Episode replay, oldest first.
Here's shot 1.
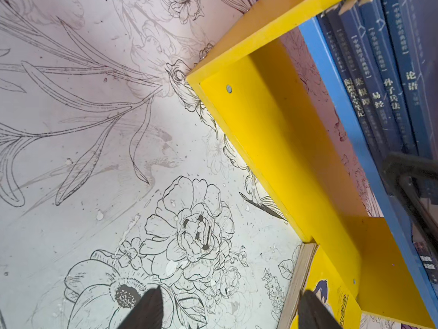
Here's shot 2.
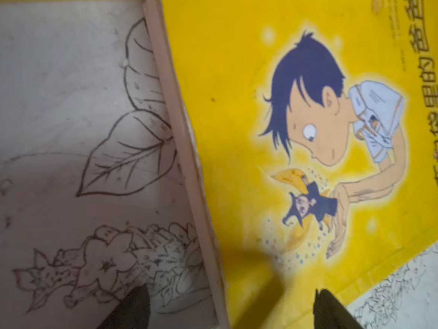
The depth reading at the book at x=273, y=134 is 9.9 centimeters.
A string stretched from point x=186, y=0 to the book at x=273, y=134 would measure 5.3 centimeters.
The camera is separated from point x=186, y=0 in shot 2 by 7.9 centimeters.
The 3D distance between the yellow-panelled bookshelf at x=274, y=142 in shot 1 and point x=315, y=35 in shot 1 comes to 18.3 centimeters.
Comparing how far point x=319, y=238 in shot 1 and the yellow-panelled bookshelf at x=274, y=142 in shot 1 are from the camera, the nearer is the yellow-panelled bookshelf at x=274, y=142 in shot 1.
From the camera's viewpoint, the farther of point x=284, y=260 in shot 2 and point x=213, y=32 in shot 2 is point x=284, y=260 in shot 2.
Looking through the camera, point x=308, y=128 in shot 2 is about 10.7 centimeters away.
